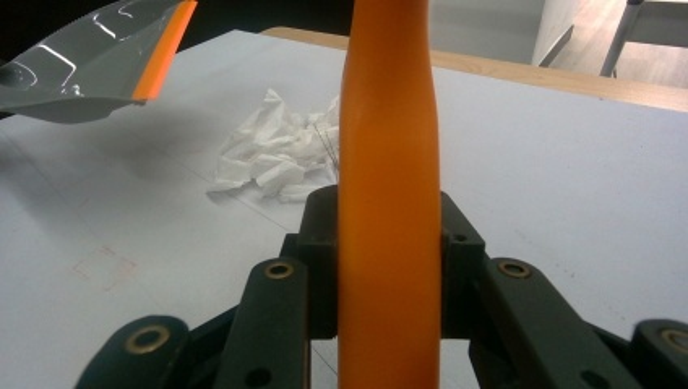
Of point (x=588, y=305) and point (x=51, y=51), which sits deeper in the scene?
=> point (x=51, y=51)
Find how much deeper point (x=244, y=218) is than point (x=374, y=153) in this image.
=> 7.9 inches
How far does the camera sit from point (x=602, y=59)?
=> 69.3 inches
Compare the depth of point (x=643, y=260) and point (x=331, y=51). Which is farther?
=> point (x=331, y=51)
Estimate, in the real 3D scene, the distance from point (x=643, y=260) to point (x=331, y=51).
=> 17.5 inches
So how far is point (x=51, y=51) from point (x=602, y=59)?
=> 86.7 inches
